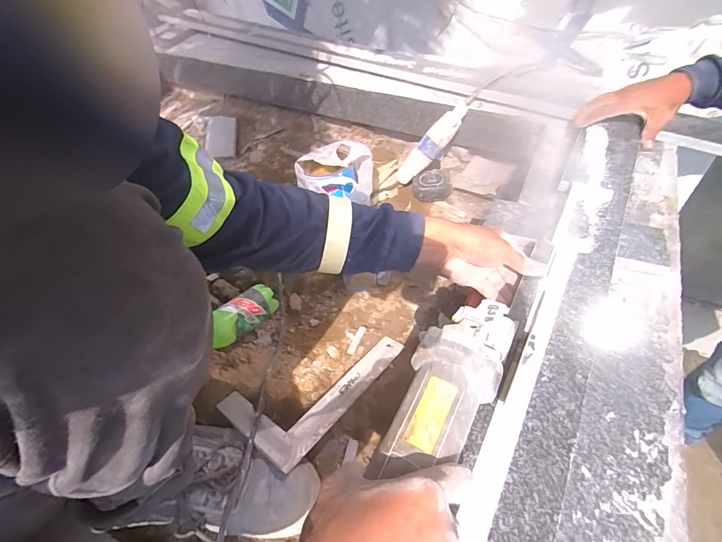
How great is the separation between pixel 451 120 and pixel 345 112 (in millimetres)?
292

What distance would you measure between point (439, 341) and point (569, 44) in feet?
3.416

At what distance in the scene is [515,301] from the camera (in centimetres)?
41.5

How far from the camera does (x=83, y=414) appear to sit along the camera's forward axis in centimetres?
14.0

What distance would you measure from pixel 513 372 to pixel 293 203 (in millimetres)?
265

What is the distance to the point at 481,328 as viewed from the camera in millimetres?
316

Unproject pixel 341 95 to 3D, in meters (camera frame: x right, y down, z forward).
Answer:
(-0.048, -0.427, 0.893)

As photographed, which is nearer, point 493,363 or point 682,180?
point 493,363

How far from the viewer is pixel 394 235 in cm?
39.8

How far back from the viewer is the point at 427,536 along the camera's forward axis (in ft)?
0.704

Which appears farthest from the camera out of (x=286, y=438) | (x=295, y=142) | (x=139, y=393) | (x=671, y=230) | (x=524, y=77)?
(x=295, y=142)

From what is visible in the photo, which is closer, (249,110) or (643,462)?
(643,462)

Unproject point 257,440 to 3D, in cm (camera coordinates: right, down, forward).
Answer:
(-13.1, 21.4, 46.5)

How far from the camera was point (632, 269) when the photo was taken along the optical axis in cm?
46.8

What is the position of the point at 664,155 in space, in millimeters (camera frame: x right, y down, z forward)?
(526, -199, 636)

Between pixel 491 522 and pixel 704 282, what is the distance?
1.716 m

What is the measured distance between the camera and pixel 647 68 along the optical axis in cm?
93.4

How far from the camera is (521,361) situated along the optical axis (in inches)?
13.07

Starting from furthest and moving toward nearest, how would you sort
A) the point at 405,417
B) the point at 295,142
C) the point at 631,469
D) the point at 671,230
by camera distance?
the point at 295,142 → the point at 671,230 → the point at 631,469 → the point at 405,417

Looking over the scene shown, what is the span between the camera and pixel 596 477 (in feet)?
1.090

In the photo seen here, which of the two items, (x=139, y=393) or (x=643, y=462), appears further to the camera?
(x=643, y=462)

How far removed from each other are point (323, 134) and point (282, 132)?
11.4 cm

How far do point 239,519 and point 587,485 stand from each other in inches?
14.51
